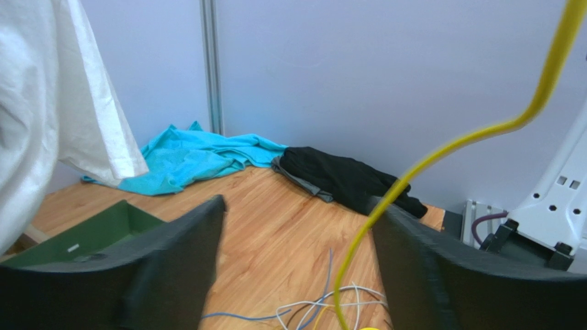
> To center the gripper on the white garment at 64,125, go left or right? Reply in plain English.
Compared with the jaws, the white garment at 64,125 is off to the left.
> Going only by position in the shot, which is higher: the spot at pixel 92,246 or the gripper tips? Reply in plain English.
The gripper tips are higher in the shot.
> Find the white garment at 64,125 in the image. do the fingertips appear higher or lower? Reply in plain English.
The fingertips are lower in the image.
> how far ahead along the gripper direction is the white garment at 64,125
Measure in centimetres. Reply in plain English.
Projected onto the approach axis, the distance from the fingertips to the white garment at 64,125 comes to 16.1 centimetres.
